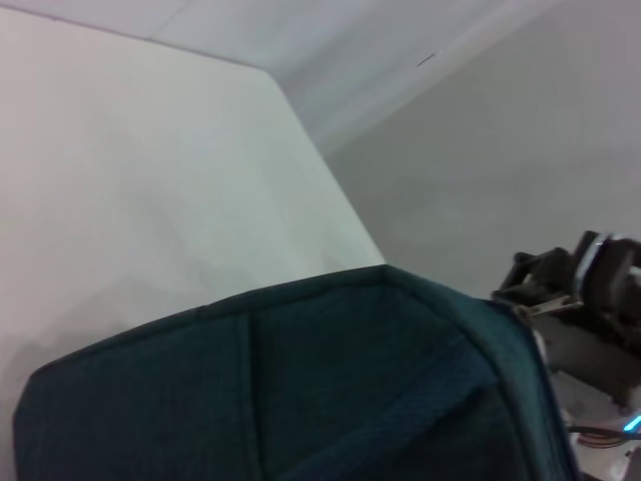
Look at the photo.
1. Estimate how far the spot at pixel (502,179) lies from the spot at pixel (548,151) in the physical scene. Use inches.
approx. 4.6 inches
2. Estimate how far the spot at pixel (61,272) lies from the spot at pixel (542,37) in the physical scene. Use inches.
approx. 50.8 inches
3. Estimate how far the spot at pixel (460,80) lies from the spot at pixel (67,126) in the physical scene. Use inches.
approx. 46.1 inches
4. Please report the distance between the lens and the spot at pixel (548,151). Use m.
approx. 1.412 metres
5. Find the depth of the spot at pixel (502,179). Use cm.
approx. 145.2 centimetres
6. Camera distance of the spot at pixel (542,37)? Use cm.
approx. 135.6 centimetres
